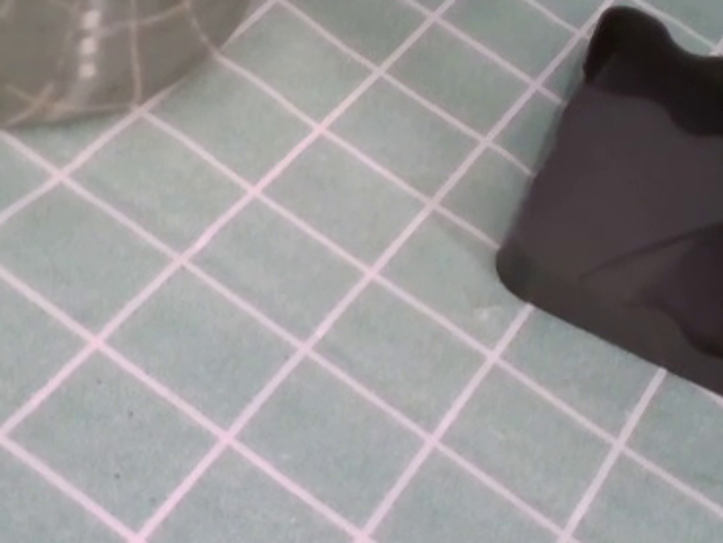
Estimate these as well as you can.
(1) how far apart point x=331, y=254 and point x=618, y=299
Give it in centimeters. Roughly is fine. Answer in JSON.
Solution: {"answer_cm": 10}
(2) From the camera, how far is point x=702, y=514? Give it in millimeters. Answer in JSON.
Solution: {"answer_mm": 367}
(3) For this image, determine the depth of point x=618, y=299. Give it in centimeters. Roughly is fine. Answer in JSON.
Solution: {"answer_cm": 40}
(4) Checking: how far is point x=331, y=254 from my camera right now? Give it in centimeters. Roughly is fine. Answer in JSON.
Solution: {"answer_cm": 39}
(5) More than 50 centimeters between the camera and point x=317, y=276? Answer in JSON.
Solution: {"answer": false}
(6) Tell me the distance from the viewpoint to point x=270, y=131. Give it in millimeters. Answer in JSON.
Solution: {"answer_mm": 414}
